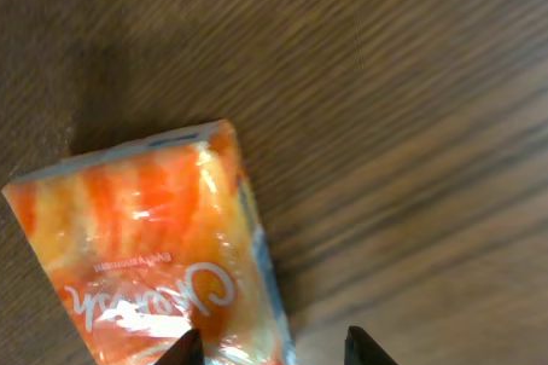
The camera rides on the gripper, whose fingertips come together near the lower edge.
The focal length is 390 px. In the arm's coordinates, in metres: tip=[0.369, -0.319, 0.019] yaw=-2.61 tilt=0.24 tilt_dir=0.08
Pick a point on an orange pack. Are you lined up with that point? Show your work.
Orange pack: at (135, 214)
Going straight down, the gripper lands at: (273, 348)
Error right in the picture: about -0.029 m
Error up in the picture: about 0.034 m
Picture right, in the arm's axes = (cos(yaw), sin(yaw)) = (cos(-2.61), sin(-2.61)) = (-0.862, -0.507)
Picture up, in the arm's axes = (-sin(yaw), cos(yaw)) = (0.507, -0.862)
Move = error right * picture right + error up * picture up = -0.029 * (-0.862, -0.507) + 0.034 * (0.507, -0.862) = (0.042, -0.015) m
Goal = tip + move = (0.369, -0.319) + (0.042, -0.015) = (0.411, -0.334) m
Length of the move = sqrt(0.042^2 + (-0.015)^2) = 0.045 m
Lined up (within 0.02 m)? 0.045 >= 0.02, so no
